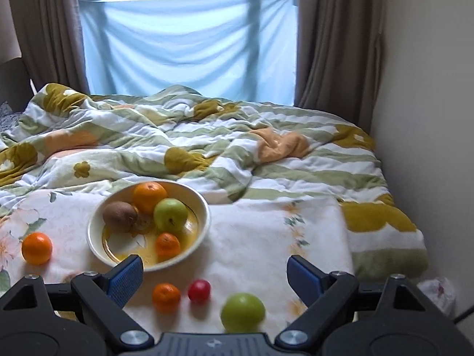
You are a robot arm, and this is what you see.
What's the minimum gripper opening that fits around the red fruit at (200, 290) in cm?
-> 2.9 centimeters
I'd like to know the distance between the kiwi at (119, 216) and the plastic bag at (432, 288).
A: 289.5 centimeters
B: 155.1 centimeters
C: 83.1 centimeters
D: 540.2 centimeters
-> C
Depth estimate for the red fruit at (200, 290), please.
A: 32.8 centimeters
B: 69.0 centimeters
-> A
